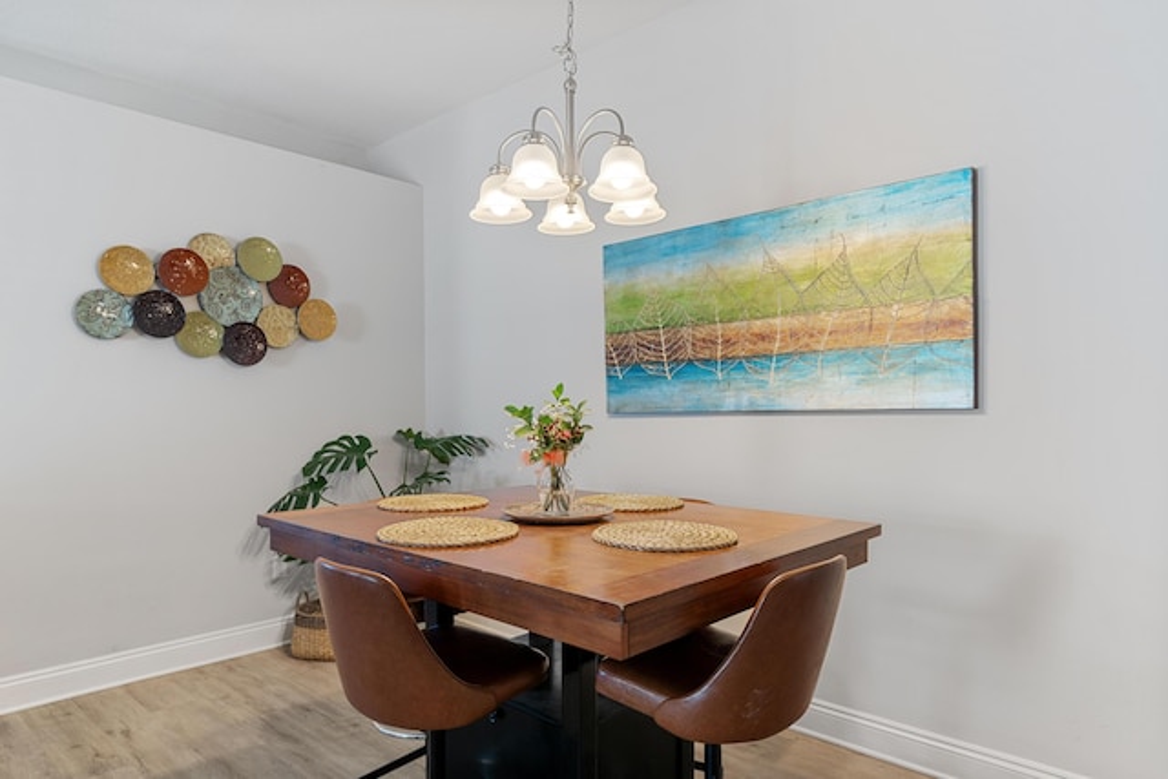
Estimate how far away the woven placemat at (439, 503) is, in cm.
229.7
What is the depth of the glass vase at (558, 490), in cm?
205.3
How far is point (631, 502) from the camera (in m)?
2.29
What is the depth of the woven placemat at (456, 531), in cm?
179.9
